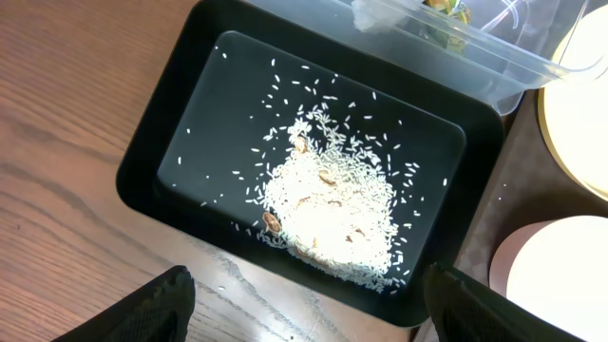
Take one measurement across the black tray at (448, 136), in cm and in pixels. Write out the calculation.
Real span ≈ 27.2 cm
Opposite edges: (154, 91), (467, 227)
Span in pixels = √((467 − 154)² + (227 − 91)²) = 341 px
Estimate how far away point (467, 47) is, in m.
0.192
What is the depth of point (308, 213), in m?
0.273
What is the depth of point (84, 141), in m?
0.287
